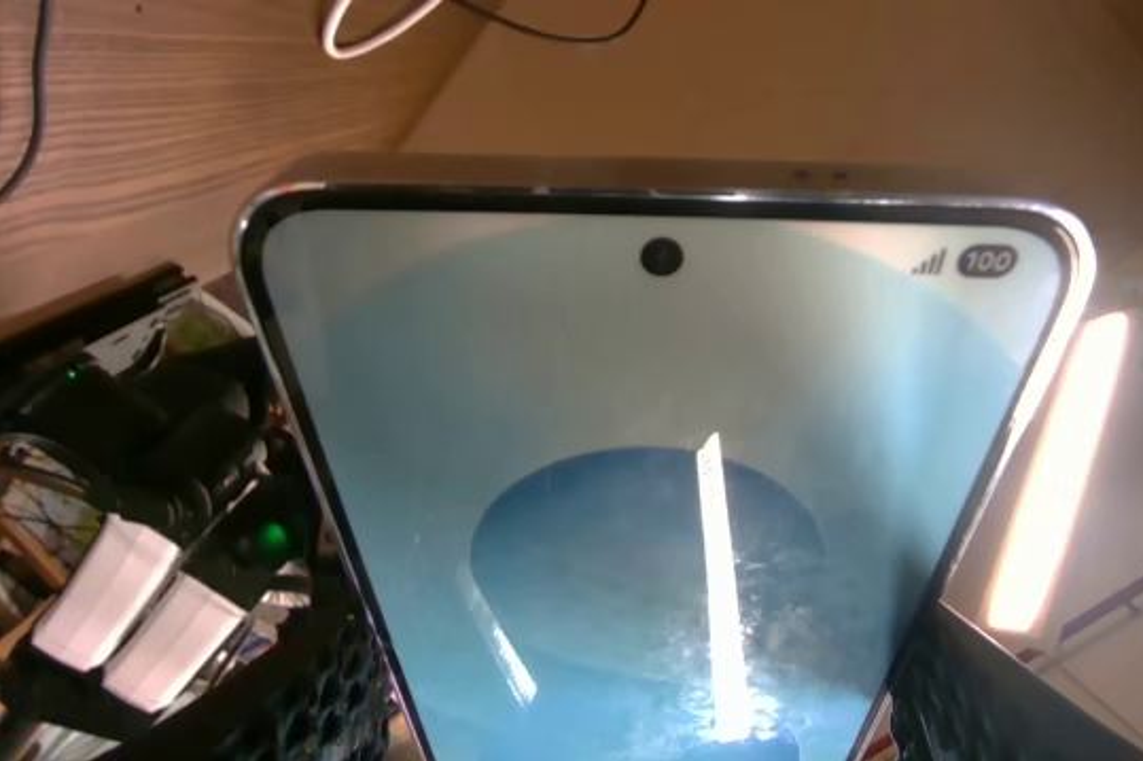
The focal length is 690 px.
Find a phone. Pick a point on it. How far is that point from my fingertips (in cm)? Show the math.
Where the fingertips would meet: at (637, 626), depth ≈ 9.5 cm
Phone: at (664, 378), depth ≈ 6.6 cm
Forward = object depth - fingertip depth = 6.6 - 9.5 = -2.9 cm
Right of the fingertips ≈ 0.3 cm
Down from the fingertips ≈ -3.4 cm
Straight-line distance = √(forward² + right² + down²) = √((-2.9)² + 0.3² + (-3.4)²) = 4.5 cm
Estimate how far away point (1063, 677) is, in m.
2.90
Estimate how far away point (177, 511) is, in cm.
43.0
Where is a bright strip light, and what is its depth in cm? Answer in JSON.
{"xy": [1069, 441], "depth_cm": 251.5}
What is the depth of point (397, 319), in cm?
6.3
